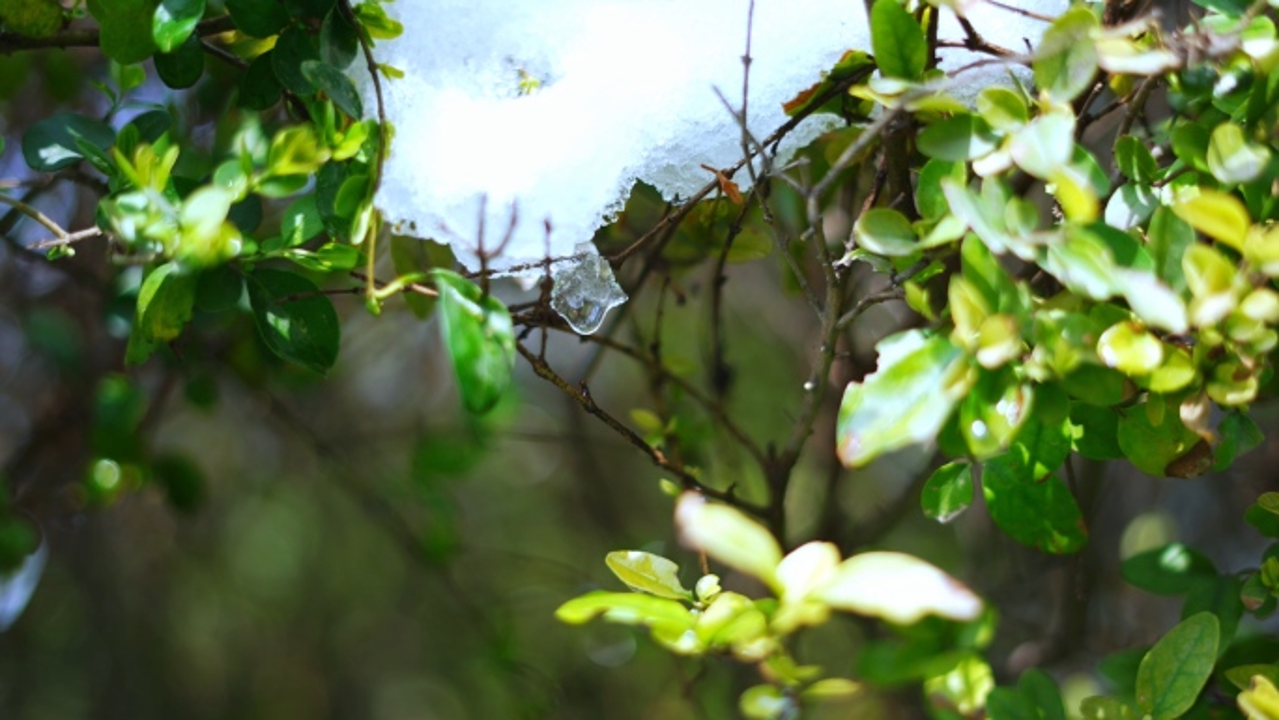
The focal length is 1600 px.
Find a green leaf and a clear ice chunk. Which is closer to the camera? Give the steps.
Green leaf: pixel (898, 590), depth ≈ 19.5 cm
Clear ice chunk: pixel (586, 290), depth ≈ 26.5 cm
Compare the depths: 19.5 < 26.5
Closer to the camera: green leaf
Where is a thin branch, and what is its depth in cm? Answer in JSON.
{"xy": [631, 434], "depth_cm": 27.0}
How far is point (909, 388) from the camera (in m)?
0.198
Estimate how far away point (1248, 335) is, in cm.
19.5
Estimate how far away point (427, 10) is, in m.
0.266
